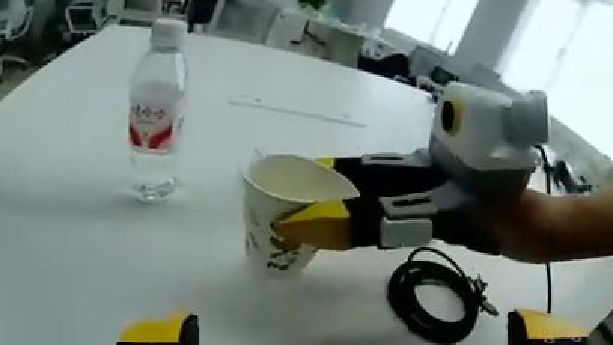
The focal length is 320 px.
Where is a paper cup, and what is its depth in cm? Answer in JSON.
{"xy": [283, 184], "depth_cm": 23.9}
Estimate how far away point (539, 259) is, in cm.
21.4
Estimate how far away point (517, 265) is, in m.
0.431
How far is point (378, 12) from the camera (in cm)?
450.8
